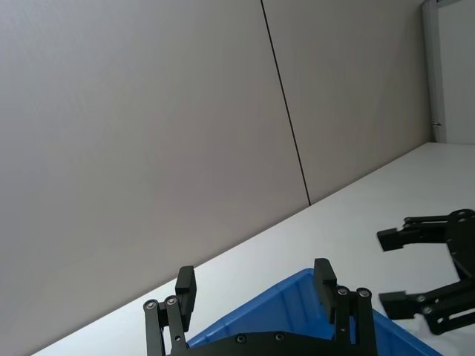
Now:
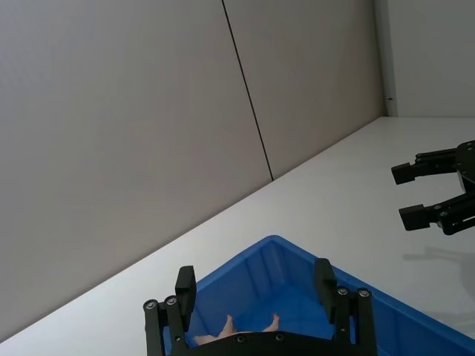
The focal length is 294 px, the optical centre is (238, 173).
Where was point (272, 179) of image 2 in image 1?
[309, 203]
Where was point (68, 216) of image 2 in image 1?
[113, 232]
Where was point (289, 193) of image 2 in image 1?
[326, 220]
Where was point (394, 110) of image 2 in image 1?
[442, 136]
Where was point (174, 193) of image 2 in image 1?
[211, 214]
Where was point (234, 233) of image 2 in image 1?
[269, 258]
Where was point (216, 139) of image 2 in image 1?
[255, 162]
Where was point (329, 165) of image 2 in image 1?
[369, 193]
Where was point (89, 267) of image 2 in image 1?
[129, 280]
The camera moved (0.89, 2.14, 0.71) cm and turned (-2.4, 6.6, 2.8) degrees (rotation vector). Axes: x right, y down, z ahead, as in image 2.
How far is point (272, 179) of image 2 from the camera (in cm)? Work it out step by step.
Same point in image 1: (309, 203)
Lens distortion: small
Without the rotation = (309, 203) rotated by (2.4, -6.6, -2.8) degrees = (275, 187)
Shift in y = 187 − 179 = 8 px, too small to triangulate
Depth by eye ≈ 68.1 cm
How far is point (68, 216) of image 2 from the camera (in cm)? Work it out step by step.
Same point in image 1: (113, 232)
Lens distortion: small
Without the rotation = (113, 232) rotated by (2.4, -6.6, -2.8) degrees = (75, 229)
Shift in y = 229 − 216 = 13 px
Pixels from centre = 229 − 173 = 56 px
Depth = (focal length × move down − pixels from centre × move ahead) ÷ shift = (294 × 2.14 − 56 × 0.71) ÷ 13 = (629.16 − 39.76) ÷ 13 = 589.4 ÷ 13 = 45.3 cm
